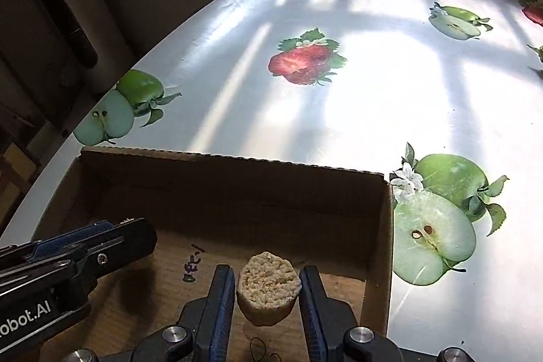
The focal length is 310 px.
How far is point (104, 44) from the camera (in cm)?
146.4
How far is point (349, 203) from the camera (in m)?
0.16
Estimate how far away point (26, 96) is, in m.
1.38
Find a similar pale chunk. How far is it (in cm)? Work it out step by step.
Location: (269, 286)
Edge pixels: (251, 322), (282, 258)
Span in pixels = sqrt((282 - 251)**2 + (322 - 258)**2) = 71 px
Physical span ~ 2.7 cm
Depth = focal length * physical span / span in pixels = 310 * 2.7 / 71 = 11.8 cm
